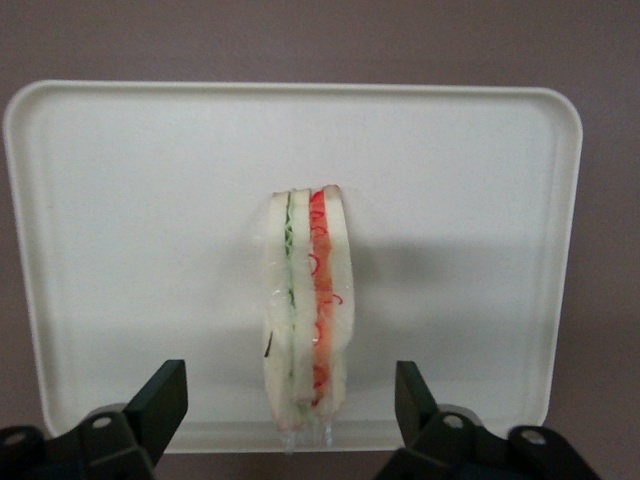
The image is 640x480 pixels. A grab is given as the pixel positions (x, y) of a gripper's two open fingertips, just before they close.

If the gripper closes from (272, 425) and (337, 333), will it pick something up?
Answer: No

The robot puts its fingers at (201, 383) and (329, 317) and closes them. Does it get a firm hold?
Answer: No

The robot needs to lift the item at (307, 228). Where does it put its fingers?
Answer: [[246, 297], [371, 295]]

